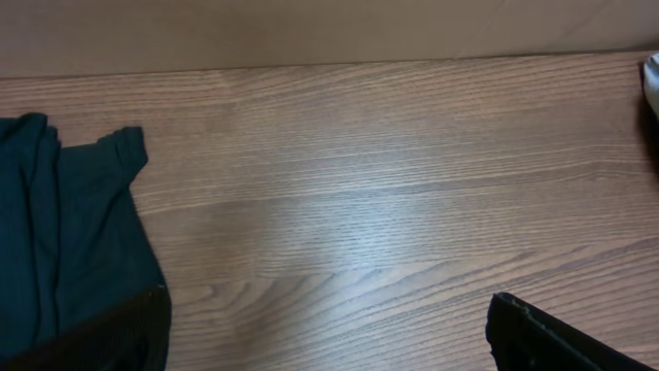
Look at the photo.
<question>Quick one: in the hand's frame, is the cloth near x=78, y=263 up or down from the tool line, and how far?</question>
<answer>down 15.0 centimeters</answer>
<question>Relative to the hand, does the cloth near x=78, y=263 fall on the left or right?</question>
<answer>left</answer>
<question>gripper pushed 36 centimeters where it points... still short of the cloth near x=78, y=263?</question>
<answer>no</answer>
